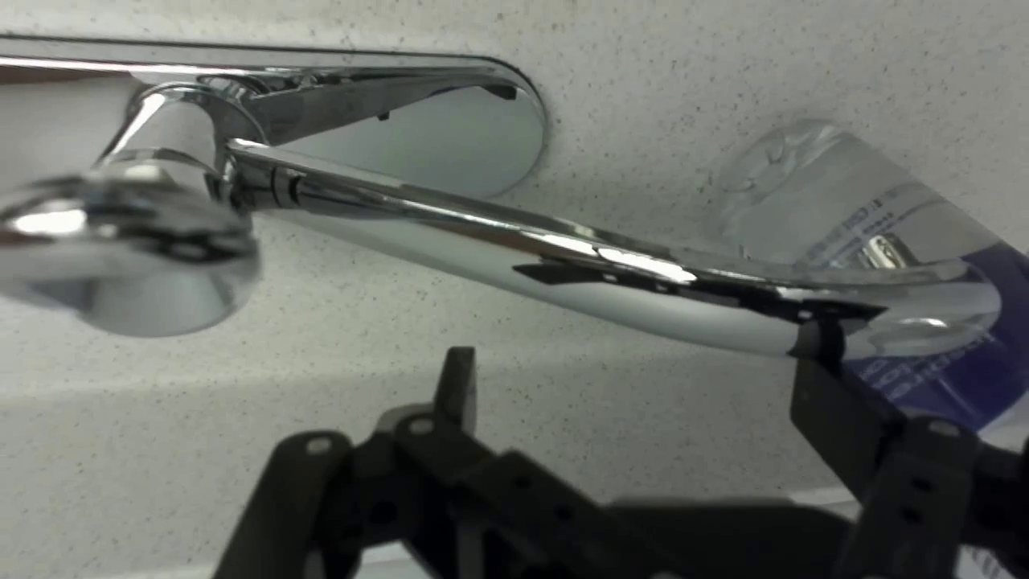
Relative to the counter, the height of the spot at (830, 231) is 5 centimeters.
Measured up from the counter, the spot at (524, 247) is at 11 centimeters.
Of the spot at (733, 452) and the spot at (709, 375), the spot at (733, 452) is higher.
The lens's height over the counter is 22 centimeters.
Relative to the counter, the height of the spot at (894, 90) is 0 centimeters.
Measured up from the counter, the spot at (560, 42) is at 0 centimeters.
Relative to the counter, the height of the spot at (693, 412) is 5 centimeters.
